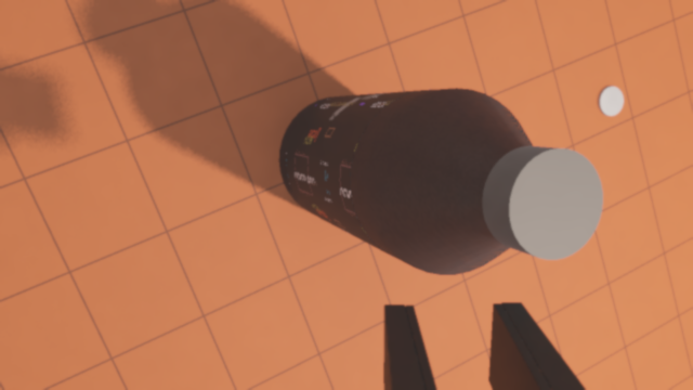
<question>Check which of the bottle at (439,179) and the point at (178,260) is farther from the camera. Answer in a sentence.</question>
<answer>The point at (178,260) is further.</answer>
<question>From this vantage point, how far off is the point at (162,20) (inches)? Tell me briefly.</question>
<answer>Depth: 11.7 inches.</answer>
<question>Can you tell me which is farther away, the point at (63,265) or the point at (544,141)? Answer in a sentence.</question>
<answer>The point at (544,141) is further away.</answer>
